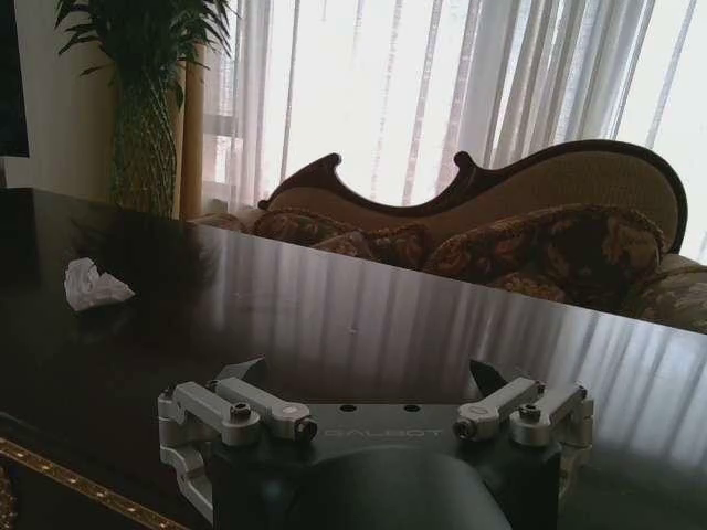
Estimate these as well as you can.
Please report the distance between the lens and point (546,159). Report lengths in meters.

1.596 meters

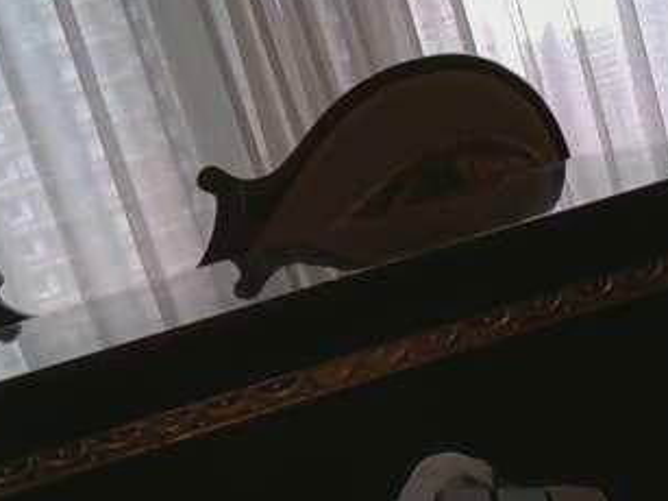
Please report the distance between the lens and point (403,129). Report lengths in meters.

1.630 meters

